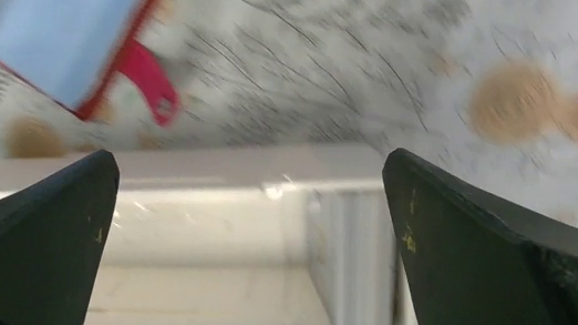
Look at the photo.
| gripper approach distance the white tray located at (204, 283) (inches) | 1.0 |
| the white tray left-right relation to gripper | left |
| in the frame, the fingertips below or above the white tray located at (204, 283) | above |
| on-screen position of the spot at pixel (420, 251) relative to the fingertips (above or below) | below |
